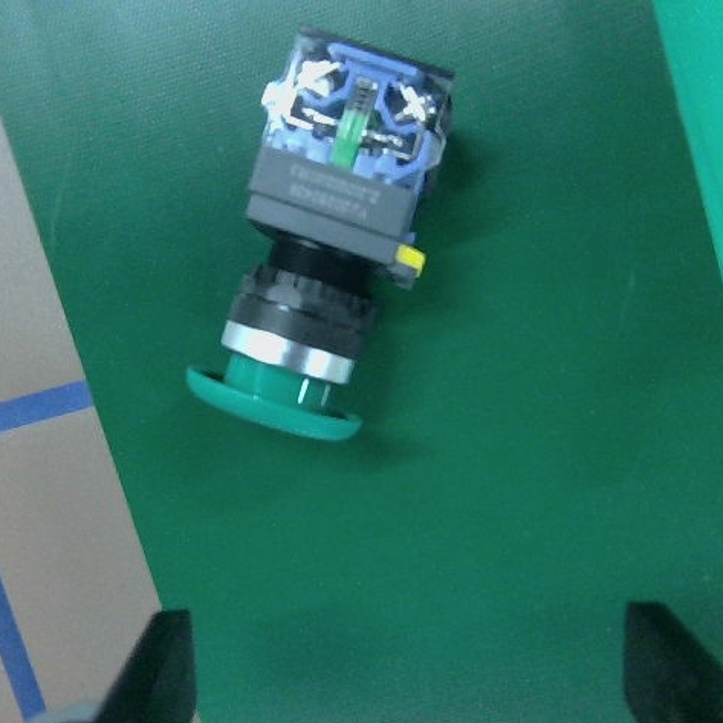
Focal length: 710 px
<question>Which of the belt at <580, 488> or the green button at <320, 260> does not have the other one to its right, from the camera's view?</question>
<answer>The belt</answer>
<question>After releasing the green button at <320, 260>, which way in the camera image should the wrist move to get to the belt at <580, 488>, right or left?</question>
<answer>Right</answer>
